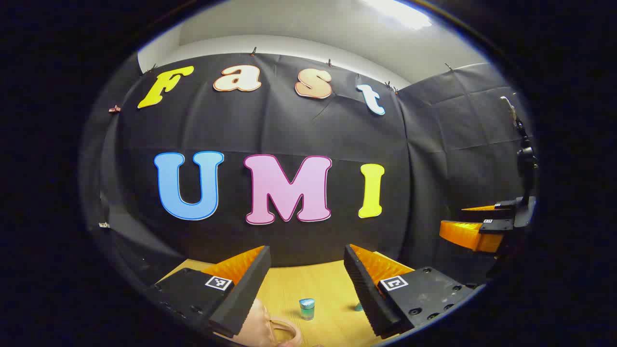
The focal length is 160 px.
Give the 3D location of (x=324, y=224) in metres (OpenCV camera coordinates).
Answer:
(0.059, 0.252, 0.696)

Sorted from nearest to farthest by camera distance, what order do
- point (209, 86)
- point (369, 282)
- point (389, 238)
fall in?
point (369, 282)
point (209, 86)
point (389, 238)

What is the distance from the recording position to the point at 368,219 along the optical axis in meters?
0.771

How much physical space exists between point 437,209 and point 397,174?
1.264 ft

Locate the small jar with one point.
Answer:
(306, 309)

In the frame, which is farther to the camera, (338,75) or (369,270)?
(338,75)

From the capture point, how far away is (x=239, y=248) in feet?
1.930

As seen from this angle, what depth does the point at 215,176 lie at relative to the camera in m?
0.548

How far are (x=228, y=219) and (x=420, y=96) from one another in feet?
5.181

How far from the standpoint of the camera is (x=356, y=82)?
92.1 centimetres

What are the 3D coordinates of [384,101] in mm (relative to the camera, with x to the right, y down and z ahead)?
(559, -651, 972)

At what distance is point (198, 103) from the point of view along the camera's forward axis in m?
0.530

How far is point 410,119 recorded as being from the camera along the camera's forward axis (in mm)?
945

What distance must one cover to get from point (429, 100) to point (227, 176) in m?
1.429

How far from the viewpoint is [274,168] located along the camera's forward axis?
24.95 inches

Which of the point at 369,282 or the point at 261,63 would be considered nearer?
the point at 369,282

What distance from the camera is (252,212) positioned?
0.596m

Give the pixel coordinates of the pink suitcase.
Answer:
(262,330)

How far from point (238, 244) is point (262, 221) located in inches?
7.13
